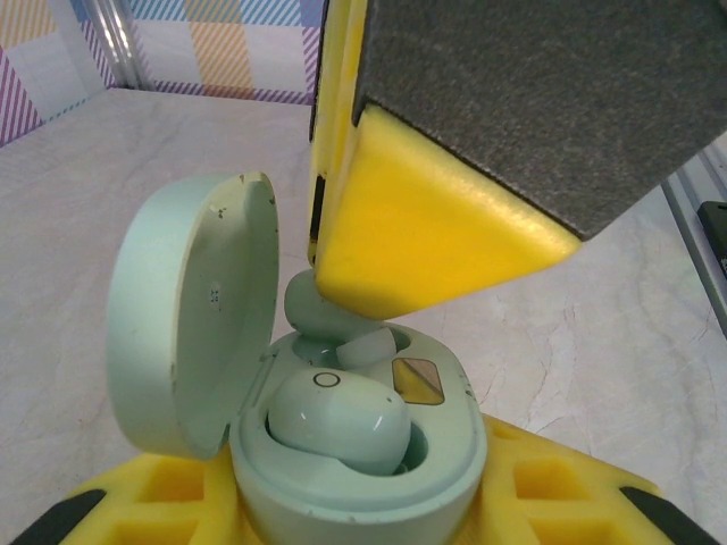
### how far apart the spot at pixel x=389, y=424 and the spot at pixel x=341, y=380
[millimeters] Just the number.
9

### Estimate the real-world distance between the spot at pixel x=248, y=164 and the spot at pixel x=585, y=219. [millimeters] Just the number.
450

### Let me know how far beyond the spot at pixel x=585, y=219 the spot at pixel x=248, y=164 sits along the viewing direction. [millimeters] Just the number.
412

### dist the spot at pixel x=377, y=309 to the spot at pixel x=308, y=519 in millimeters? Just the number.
36

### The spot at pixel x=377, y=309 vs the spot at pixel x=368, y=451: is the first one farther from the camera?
Yep.

